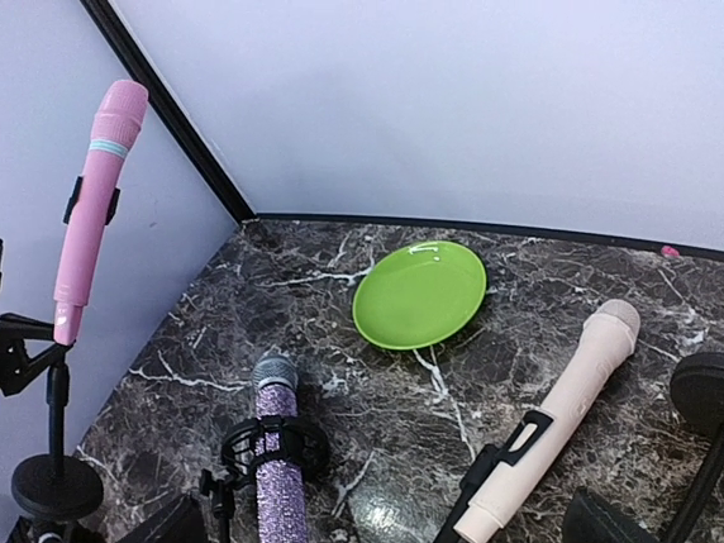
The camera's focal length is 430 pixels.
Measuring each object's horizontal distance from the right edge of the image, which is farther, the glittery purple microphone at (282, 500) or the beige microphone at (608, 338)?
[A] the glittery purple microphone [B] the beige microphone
A
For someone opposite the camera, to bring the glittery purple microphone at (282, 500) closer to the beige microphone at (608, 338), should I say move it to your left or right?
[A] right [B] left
B
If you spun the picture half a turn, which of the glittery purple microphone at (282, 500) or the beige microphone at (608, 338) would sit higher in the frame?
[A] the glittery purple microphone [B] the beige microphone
A
